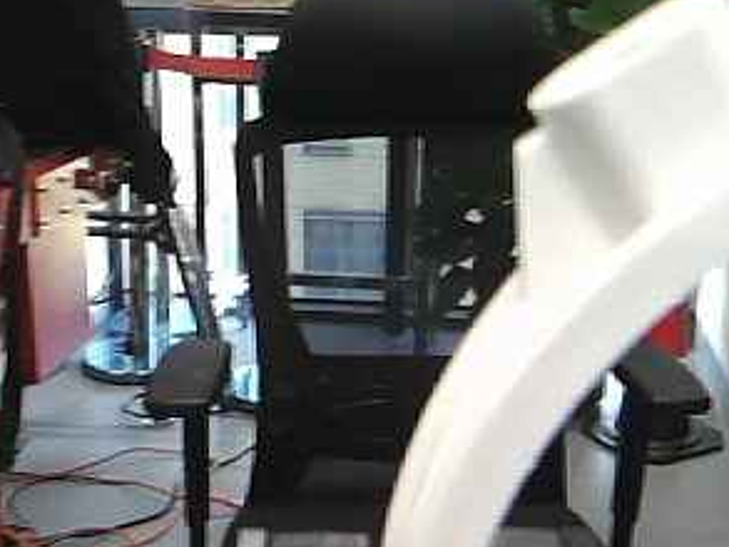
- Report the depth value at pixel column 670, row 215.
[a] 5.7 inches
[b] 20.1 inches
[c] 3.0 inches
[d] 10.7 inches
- [c]
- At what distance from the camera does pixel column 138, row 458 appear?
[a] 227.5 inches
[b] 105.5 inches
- [b]
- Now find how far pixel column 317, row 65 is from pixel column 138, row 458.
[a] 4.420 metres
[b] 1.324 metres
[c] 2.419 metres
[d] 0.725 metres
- [b]
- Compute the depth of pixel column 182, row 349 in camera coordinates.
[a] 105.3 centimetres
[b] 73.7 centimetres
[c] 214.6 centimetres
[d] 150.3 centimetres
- [d]
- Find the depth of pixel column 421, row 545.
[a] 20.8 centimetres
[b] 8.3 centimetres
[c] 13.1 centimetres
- [b]
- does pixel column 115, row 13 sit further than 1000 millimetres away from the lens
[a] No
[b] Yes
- [b]
